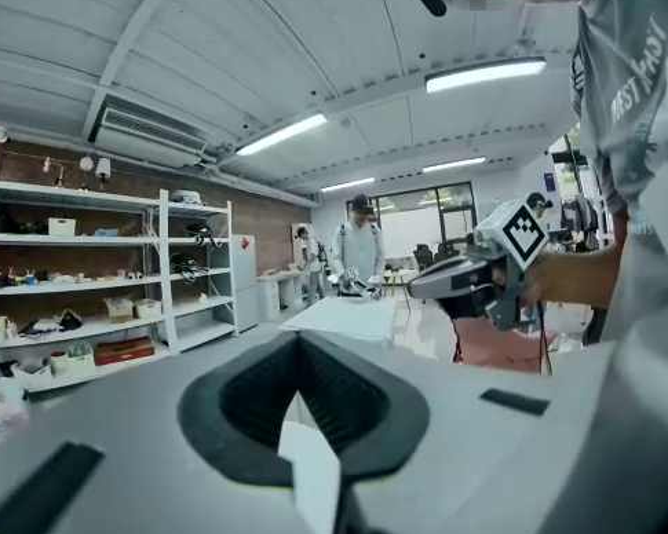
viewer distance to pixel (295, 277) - 4338 millimetres
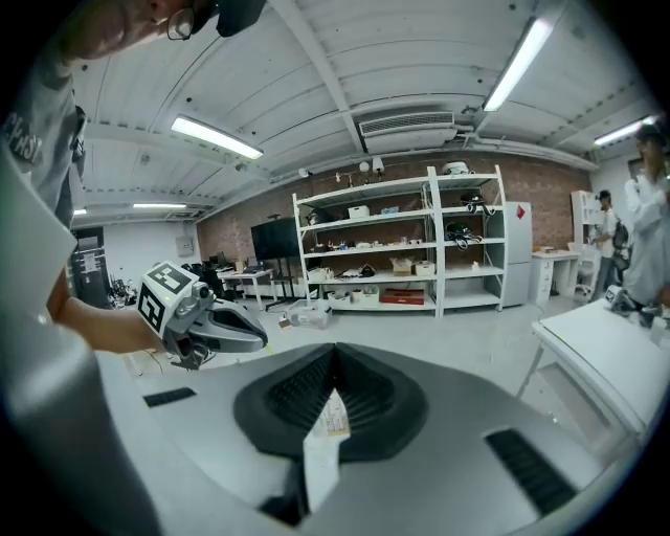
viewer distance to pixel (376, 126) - 1570 millimetres
